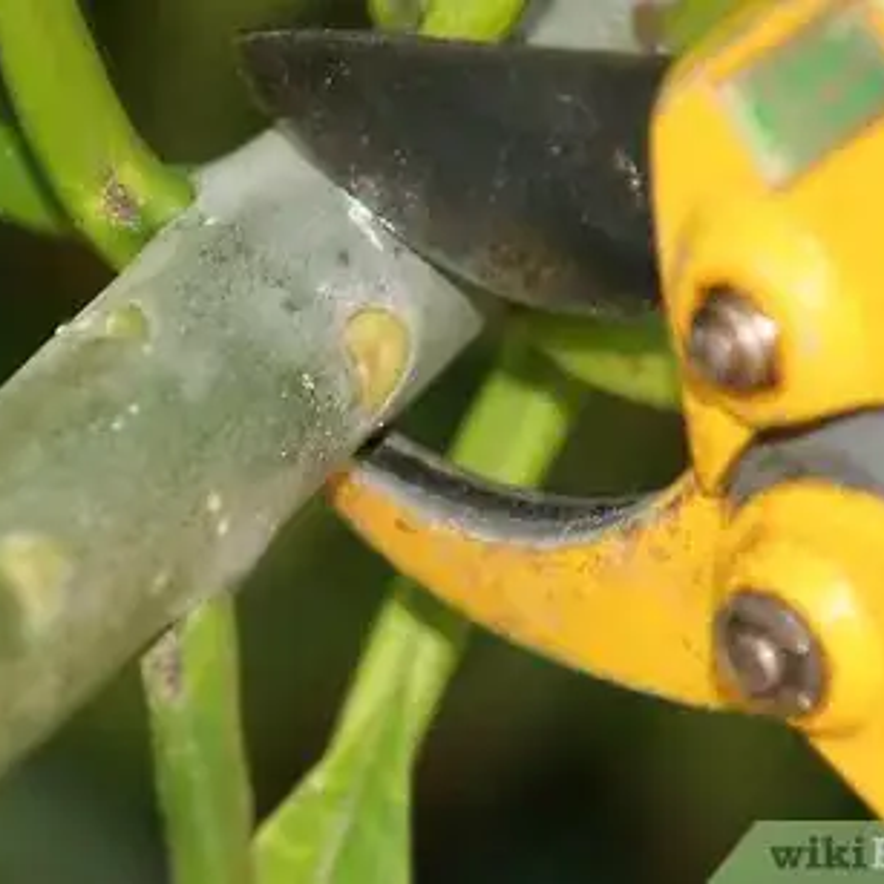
(1) Range to the metal shear blade at (x=485, y=156)?
Solution: 32.0 cm
(2) I'd like the distance from the camera to the yellow node bump on stem at (x=35, y=577).
Solution: 28.1 cm
(3) checking depth order, the green sticker on handle at (x=813, y=93) or the point at (x=410, y=534) nearer the camera?
Solution: The green sticker on handle at (x=813, y=93)
(4) What's the z-distance of the pivot bolt at (x=770, y=655) from the camera?
Solution: 30.6 cm
(5) please estimate depth for the point at (x=767, y=30)
Solution: 29.5 cm
(6) How far does the camera sit from the point at (x=436, y=102)?
Solution: 32.1 cm
